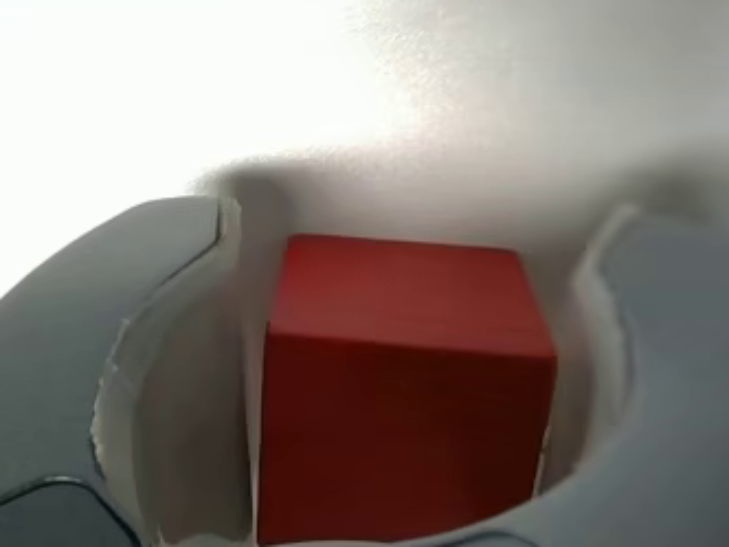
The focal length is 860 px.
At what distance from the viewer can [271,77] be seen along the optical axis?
0.470ft

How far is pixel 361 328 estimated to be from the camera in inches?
4.74

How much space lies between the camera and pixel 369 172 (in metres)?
0.150

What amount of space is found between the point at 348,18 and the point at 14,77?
0.059m

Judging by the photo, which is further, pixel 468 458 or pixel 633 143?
pixel 633 143

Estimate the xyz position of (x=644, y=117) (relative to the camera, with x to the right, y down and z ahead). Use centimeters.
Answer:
(4.4, -2.5, 14.5)

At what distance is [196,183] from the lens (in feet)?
0.494

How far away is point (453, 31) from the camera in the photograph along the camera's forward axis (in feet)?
0.459

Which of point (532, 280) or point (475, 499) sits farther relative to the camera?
point (532, 280)

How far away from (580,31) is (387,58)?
1.17 inches

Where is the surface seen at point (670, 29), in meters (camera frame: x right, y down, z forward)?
(0.046, -0.037, 0.139)

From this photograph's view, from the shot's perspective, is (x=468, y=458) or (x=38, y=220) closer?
(x=468, y=458)

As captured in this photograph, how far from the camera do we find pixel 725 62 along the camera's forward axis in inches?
5.57

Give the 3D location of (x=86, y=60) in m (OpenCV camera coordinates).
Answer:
(-0.048, -0.037, 0.142)

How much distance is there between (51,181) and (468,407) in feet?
0.280

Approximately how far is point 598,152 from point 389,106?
0.035m

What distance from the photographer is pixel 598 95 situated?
0.144 metres

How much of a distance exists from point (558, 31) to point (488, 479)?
70 mm

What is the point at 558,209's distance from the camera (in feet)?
0.497

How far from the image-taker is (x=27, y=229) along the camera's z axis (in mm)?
155
